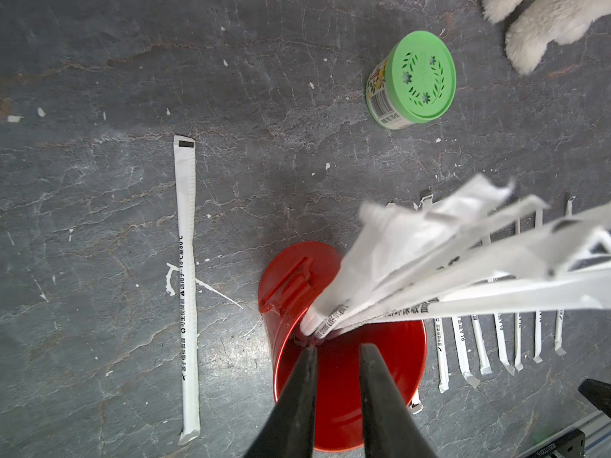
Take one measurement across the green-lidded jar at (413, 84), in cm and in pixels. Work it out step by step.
Actual size ≈ 6.8 cm
Edges: (385, 59), (444, 112)
Size in pixels = √((444 - 385)² + (112 - 59)²) = 79 px
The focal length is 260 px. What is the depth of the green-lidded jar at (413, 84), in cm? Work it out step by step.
Depth = focal length · actual size / size in pixels = 260 · 6.8 / 79 = 22.4 cm
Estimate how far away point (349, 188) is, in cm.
25.6
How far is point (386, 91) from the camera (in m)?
0.219
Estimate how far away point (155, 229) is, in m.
0.199
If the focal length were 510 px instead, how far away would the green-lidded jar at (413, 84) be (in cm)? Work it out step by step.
Depth = focal length · actual size / size in pixels = 510 · 6.8 / 79 = 43.9 cm
